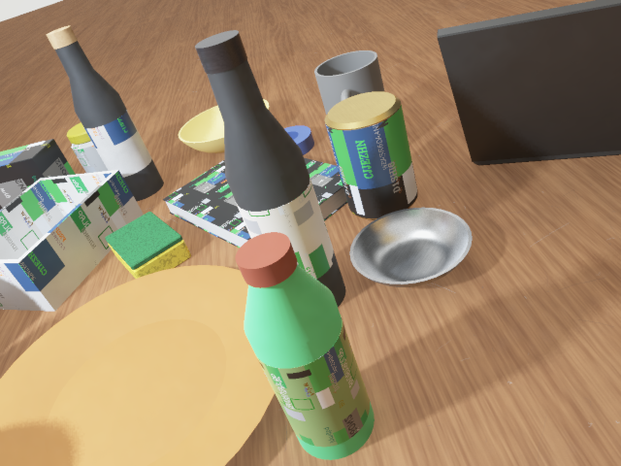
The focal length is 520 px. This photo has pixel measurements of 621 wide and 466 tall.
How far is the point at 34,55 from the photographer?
2182 millimetres

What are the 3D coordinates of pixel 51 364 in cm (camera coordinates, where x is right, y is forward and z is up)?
(-23.4, 47.0, -11.9)

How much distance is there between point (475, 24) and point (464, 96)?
0.082 meters

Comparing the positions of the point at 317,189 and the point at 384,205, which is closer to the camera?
the point at 384,205

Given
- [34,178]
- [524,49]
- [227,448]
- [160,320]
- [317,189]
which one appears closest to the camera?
[227,448]

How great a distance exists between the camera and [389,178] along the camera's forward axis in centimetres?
49.8

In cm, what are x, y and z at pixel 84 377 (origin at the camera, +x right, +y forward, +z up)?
(-19.8, 45.6, -12.6)

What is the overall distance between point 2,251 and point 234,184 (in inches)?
17.15

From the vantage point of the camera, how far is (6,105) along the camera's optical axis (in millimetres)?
1518

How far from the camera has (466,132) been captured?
1.655 feet

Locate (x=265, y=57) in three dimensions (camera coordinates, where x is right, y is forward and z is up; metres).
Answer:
(-0.100, 1.148, 0.387)

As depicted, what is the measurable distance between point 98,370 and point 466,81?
15.84 inches

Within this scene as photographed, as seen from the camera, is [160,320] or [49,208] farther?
[49,208]

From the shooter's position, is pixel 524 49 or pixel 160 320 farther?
pixel 160 320

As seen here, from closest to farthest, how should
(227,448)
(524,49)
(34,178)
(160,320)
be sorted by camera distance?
(227,448) < (524,49) < (160,320) < (34,178)

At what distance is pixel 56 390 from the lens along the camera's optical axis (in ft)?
1.476

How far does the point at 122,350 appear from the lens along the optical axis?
470 mm

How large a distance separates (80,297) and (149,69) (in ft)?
3.162

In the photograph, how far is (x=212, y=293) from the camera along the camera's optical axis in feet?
1.598

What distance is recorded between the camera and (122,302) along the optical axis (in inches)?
20.17

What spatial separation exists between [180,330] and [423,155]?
33.7cm

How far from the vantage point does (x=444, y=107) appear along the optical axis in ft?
2.289

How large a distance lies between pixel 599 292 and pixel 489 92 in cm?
18.4
